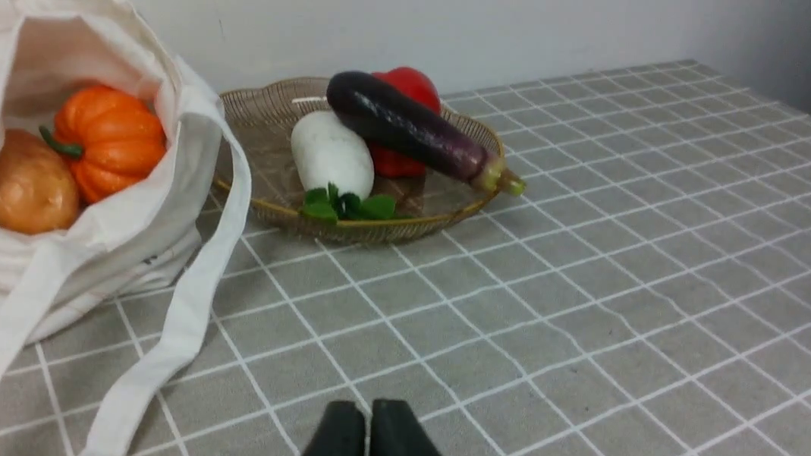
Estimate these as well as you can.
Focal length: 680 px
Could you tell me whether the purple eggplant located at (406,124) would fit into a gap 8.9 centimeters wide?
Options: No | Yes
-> Yes
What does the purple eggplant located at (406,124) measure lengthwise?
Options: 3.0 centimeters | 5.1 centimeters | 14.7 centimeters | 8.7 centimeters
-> 14.7 centimeters
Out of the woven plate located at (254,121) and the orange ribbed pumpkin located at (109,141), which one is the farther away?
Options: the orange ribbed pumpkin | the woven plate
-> the woven plate
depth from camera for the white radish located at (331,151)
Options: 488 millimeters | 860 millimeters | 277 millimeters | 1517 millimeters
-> 488 millimeters
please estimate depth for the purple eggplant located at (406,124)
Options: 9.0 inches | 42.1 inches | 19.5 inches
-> 19.5 inches
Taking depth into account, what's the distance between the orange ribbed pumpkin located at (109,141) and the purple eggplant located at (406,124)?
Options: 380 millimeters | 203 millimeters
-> 203 millimeters
